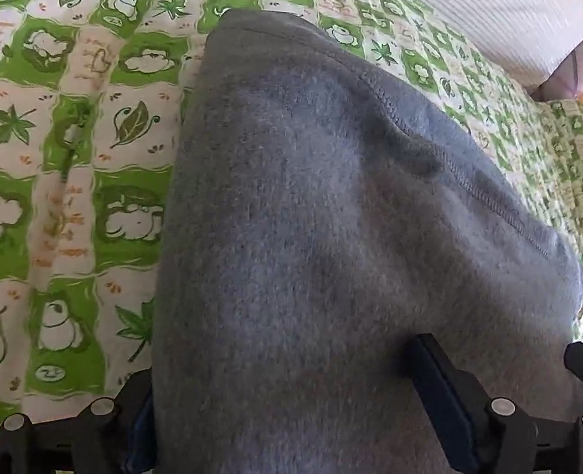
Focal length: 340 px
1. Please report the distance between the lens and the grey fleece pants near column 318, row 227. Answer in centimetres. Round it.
Somewhere near 10 cm.
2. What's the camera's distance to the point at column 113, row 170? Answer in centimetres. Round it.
It's roughly 13 cm from the lens.
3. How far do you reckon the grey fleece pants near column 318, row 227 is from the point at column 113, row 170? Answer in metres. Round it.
Close to 0.09 m.
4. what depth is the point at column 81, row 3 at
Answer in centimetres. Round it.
Its depth is about 14 cm.
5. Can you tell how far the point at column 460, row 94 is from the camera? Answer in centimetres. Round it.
27 cm.
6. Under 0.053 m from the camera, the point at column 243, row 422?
no
